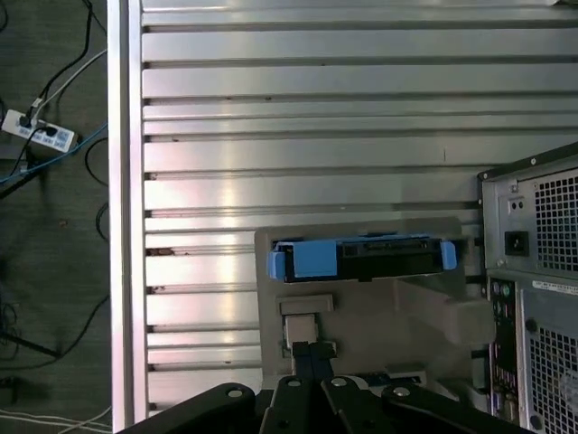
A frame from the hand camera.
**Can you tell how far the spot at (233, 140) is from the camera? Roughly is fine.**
roughly 15 inches

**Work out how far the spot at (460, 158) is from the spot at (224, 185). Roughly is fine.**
roughly 10 inches

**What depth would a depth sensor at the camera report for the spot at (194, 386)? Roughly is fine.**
roughly 15 inches

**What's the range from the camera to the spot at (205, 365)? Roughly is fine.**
roughly 15 inches

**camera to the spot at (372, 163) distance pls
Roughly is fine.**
roughly 15 inches

